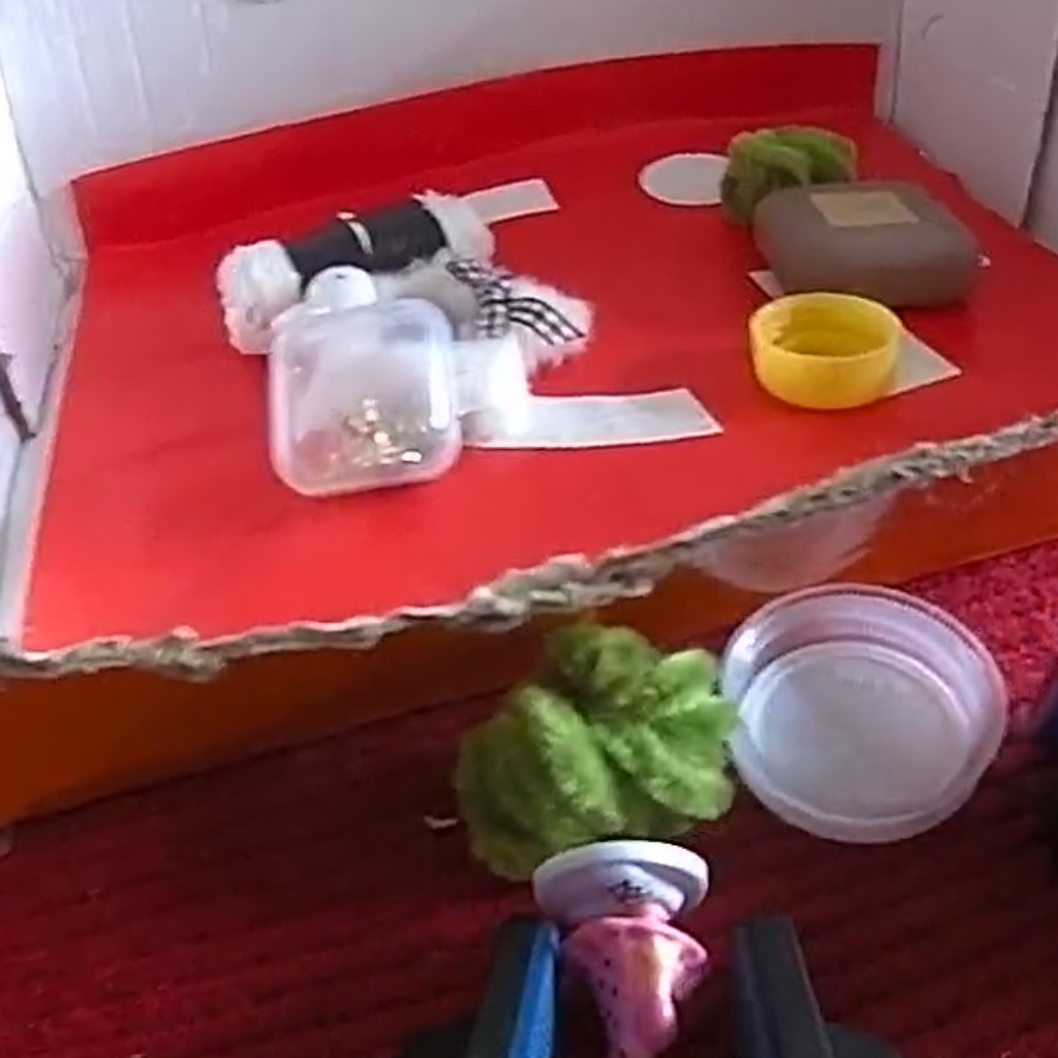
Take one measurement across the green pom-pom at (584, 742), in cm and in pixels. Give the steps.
True size: about 3.6 cm
Edge pixels: (454, 772), (729, 709)
Size in the image = sqrt((729 - 454)^2 + (772 - 709)^2) = 282 px
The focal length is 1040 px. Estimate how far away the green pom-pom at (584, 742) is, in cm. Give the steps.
Distance = focal length * true size / size in the image = 1040 * 3.6 / 282 = 13.3 cm
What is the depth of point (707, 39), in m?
0.28
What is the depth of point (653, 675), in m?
0.13
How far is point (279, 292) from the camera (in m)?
0.21
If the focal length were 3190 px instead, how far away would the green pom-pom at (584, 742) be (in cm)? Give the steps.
Distance = focal length * true size / size in the image = 3190 * 3.6 / 282 = 40.7 cm
